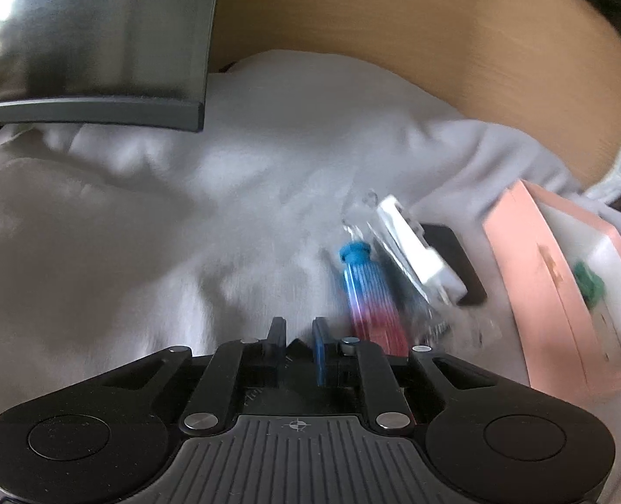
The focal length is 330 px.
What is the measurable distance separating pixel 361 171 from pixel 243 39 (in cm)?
16.7

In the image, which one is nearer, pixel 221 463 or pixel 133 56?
pixel 221 463

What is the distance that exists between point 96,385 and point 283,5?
0.991 ft

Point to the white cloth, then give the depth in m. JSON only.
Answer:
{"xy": [122, 222], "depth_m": 0.192}

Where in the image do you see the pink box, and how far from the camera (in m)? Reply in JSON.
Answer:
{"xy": [531, 283], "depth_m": 0.214}

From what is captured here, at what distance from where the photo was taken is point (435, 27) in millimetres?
234

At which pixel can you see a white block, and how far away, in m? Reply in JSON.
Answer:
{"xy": [415, 244], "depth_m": 0.194}

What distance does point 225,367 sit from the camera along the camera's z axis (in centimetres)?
8.4

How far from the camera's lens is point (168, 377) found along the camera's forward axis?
73 mm

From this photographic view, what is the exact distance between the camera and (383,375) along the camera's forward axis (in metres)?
0.08

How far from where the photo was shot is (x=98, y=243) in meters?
0.17

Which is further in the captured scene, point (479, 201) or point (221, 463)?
point (479, 201)

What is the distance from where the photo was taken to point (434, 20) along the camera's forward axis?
228mm

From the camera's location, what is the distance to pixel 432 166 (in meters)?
0.26

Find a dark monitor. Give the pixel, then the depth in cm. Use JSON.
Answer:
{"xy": [78, 44], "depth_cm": 12.7}

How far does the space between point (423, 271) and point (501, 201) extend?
157 mm

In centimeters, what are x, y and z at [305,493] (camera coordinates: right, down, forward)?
(0.0, 3.8, 4.0)

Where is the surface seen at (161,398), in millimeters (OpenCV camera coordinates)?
(-35, 35, 65)

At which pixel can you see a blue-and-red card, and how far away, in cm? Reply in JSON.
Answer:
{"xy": [367, 294], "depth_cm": 18.9}

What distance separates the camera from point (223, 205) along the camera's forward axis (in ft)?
0.78

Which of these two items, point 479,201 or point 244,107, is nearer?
point 244,107

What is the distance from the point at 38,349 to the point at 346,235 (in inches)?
8.78
